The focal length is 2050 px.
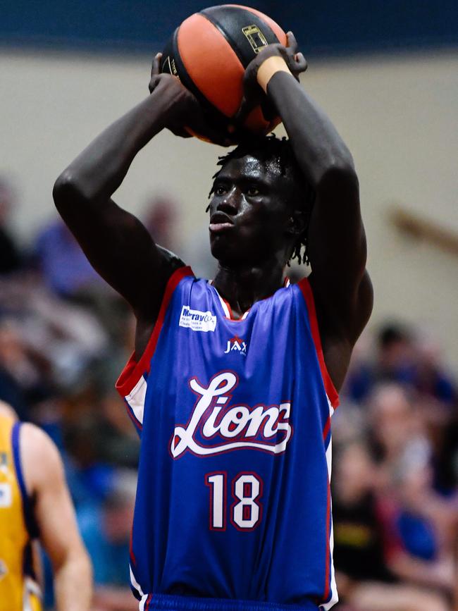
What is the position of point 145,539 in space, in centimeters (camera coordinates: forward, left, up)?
(608, 25, -70)

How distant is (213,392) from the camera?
6078 mm

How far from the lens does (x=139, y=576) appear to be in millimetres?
6121

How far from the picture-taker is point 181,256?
19.3m

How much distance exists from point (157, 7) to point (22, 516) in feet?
41.5

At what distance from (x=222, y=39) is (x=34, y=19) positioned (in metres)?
13.6

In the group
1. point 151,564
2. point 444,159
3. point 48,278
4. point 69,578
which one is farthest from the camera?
point 444,159

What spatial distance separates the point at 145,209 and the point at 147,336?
13.7 m

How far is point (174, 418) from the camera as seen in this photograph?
20.0 feet

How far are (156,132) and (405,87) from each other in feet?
49.4

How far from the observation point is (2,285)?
54.7 feet

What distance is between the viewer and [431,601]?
46.0 ft

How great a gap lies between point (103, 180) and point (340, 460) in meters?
8.63

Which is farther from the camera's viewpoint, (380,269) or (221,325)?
(380,269)

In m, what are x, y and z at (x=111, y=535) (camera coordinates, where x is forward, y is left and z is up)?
(13.22, 0.76, -1.48)

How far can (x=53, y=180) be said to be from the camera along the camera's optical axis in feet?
64.4

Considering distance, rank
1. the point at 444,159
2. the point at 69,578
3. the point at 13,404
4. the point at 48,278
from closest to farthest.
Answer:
1. the point at 69,578
2. the point at 13,404
3. the point at 48,278
4. the point at 444,159

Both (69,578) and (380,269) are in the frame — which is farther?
(380,269)

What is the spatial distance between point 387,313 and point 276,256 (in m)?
14.5

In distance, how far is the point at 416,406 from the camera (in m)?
17.9

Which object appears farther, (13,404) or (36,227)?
(36,227)

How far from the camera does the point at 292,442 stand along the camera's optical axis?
239 inches

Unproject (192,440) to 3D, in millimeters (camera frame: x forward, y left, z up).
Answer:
(6035, 109, -399)
